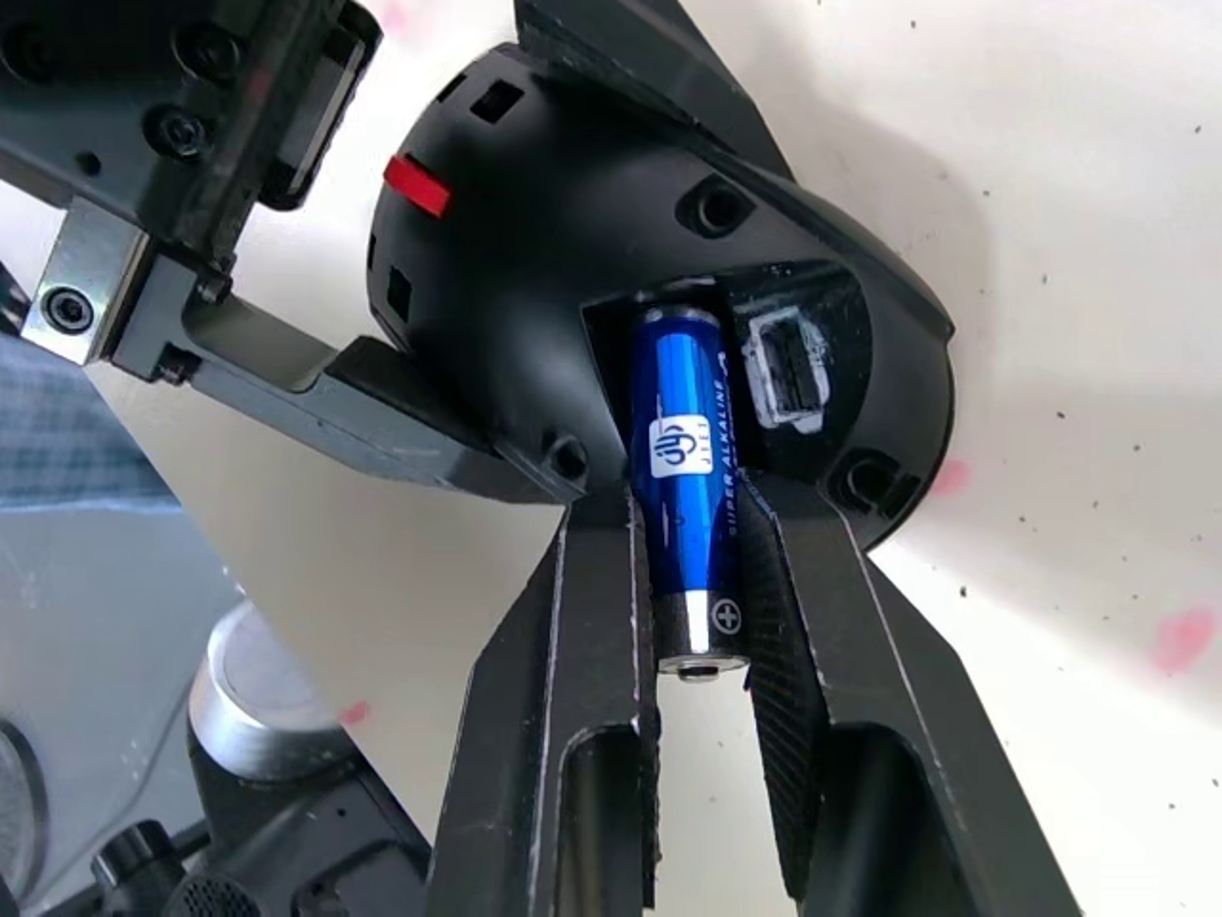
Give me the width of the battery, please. The battery: about 13 mm.
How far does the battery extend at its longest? Maybe 49 mm.
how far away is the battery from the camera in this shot The camera is 96 mm from the battery.
